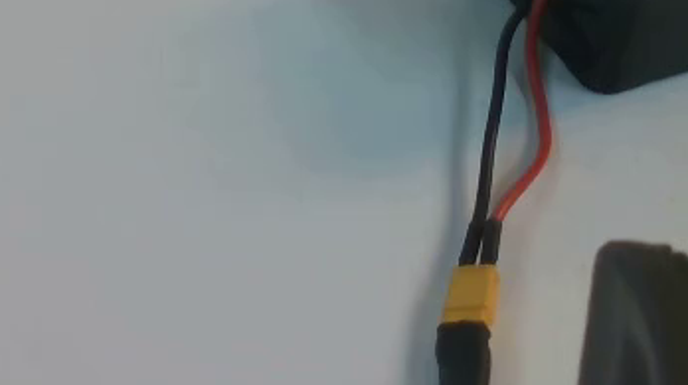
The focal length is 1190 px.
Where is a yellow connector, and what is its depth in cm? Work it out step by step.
Location: (469, 293)
Opposite edges: (446, 292), (497, 298)
Size in the image = sqrt((497 - 446)^2 + (298 - 292)^2) = 51 px
Actual size ≈ 1.1 cm
Depth = focal length * actual size / size in the image = 1190 * 1.1 / 51 = 25.7 cm
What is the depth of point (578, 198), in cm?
28.4
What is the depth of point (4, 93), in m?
0.321
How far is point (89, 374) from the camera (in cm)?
25.4
